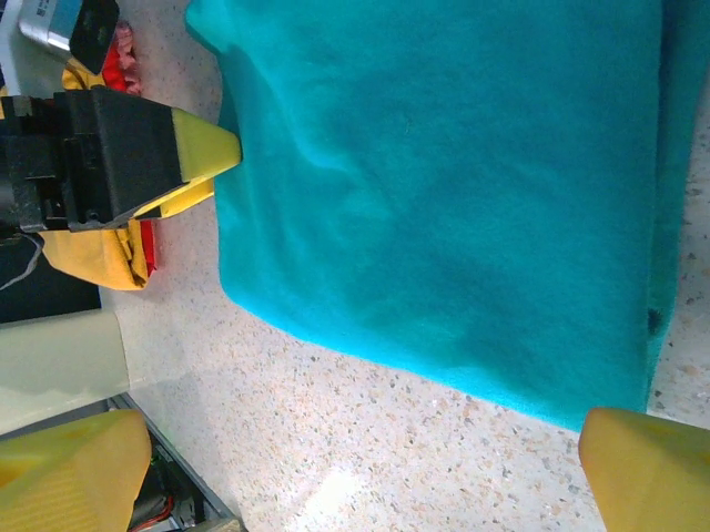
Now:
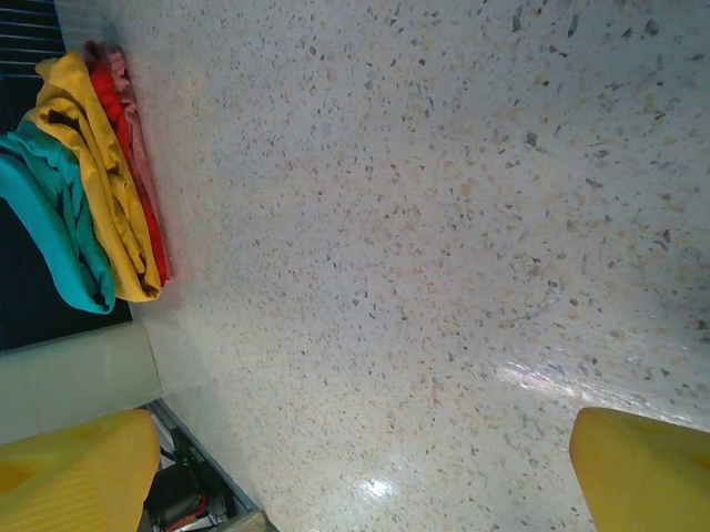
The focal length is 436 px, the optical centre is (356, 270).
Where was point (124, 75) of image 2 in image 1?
[131, 53]
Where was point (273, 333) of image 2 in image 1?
[279, 335]
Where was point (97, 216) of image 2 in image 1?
hidden
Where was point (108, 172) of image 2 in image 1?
hidden
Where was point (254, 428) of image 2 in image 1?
[240, 431]
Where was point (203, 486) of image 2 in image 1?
[169, 487]
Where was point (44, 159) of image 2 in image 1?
hidden
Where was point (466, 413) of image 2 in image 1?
[502, 435]
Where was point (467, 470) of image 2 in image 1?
[495, 491]
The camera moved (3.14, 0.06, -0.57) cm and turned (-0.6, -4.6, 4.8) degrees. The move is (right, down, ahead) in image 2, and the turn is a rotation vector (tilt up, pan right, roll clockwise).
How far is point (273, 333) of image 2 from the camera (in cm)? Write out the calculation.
Same point in image 1: (279, 335)
Lens distortion: small
With the camera's turn undone = (279, 335) rotated by (0.6, 4.6, -4.8) degrees = (320, 334)
Parallax in x = 320 - 273 = 47 px
Pixels from centre = 320 - 356 = -36 px
Depth = (focal length × move right - pixels from centre × move ahead) / parallax = (436 × 3.14 - (-36) × (-0.57)) / 47 = (1369.04 - 20.52) / 47 = 1348.52 / 47 = 28.7 cm
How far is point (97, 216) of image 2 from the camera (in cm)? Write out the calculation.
Same point in image 1: hidden, so can't triangulate
Depth ≈ 39.2 cm
